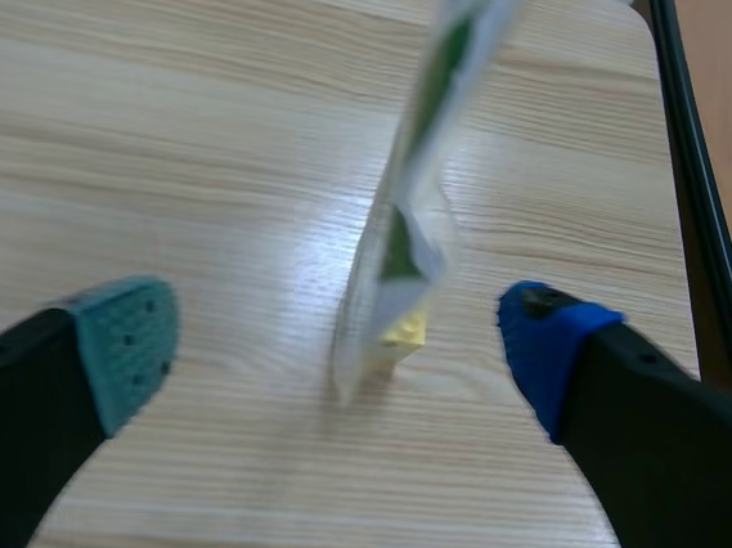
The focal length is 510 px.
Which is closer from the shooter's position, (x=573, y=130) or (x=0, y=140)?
(x=0, y=140)

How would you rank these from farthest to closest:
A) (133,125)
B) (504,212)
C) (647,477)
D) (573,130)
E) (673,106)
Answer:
(673,106) → (573,130) → (504,212) → (133,125) → (647,477)

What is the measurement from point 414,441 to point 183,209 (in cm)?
17.8

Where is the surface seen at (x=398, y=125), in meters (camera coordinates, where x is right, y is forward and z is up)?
(0.021, 0.327, 0.096)

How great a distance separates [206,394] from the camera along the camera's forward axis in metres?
0.252

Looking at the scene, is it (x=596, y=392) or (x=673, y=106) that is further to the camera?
(x=673, y=106)

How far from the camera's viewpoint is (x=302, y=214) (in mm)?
294

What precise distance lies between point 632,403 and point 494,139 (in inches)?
11.21

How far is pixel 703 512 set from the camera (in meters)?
0.066

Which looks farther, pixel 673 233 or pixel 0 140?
pixel 673 233

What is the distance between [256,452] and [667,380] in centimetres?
21.2

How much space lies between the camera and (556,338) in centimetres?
9.9

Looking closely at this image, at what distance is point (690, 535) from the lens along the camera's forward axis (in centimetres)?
6.9

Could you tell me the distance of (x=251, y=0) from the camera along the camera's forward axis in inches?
13.37

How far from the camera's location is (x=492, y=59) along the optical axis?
1.184ft

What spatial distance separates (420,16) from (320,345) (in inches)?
9.86

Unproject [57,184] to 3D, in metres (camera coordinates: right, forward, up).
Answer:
(-0.165, 0.273, 0.048)

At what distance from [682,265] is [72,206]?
0.375 meters

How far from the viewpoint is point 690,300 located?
34.0 centimetres

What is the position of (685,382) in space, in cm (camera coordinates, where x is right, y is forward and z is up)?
(4.8, 7.2, -1.6)

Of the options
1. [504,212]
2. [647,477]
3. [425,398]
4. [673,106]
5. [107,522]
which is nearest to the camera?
[647,477]

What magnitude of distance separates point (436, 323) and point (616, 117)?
0.723 ft

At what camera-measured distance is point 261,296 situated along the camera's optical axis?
27.4 centimetres
